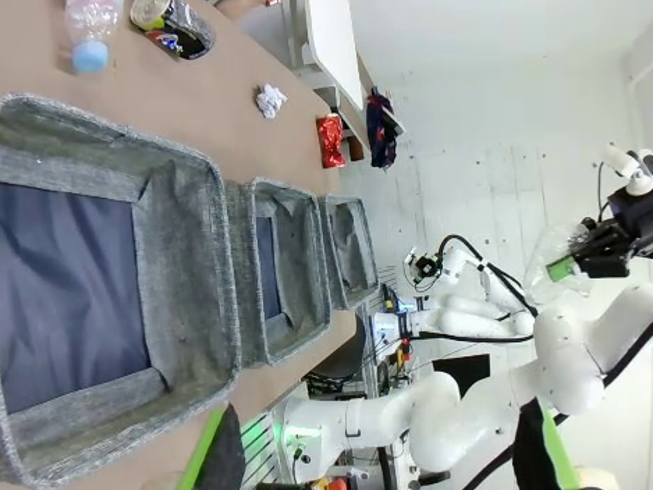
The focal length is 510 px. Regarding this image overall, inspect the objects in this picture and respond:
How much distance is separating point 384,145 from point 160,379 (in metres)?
2.76

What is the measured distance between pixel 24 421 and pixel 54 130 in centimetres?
20.3

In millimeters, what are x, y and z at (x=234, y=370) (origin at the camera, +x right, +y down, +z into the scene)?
(-88, 119, 466)

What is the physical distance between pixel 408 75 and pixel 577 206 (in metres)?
1.69

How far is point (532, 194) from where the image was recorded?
361.7 cm

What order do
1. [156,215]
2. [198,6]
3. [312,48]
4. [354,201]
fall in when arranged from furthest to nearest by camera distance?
[312,48] > [354,201] > [198,6] > [156,215]

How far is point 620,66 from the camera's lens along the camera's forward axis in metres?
3.40

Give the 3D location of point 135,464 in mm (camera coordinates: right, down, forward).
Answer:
(-180, 200, 417)

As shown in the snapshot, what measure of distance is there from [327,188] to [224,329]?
75.9 cm

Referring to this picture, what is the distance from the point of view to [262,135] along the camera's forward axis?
0.83 m

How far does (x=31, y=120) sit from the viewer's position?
272mm

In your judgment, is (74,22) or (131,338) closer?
(74,22)

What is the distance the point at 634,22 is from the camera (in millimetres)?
2761

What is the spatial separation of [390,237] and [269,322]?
3248 mm

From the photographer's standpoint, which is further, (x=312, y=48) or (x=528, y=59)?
(x=528, y=59)

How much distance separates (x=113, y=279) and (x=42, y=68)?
19.7cm

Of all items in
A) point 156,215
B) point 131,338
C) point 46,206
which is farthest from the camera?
point 156,215

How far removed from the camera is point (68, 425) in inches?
13.29

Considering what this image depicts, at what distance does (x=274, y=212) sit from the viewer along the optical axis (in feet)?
2.65

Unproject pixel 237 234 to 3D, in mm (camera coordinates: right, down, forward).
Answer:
(-98, -12, 551)

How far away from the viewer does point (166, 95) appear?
0.55 meters

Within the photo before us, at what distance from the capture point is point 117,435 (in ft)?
1.03

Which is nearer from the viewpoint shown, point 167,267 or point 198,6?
point 167,267
